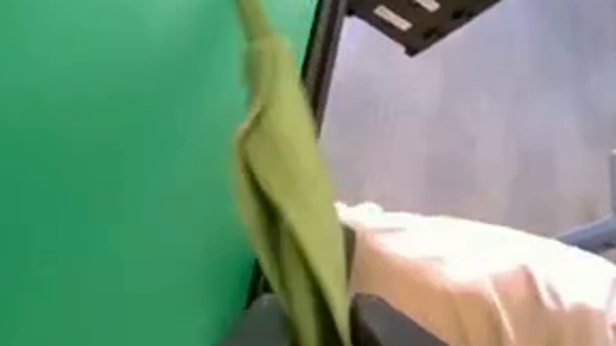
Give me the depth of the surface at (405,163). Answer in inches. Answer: 71.0 in
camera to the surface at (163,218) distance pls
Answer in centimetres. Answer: 39.0 cm
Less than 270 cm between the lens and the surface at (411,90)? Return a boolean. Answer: True
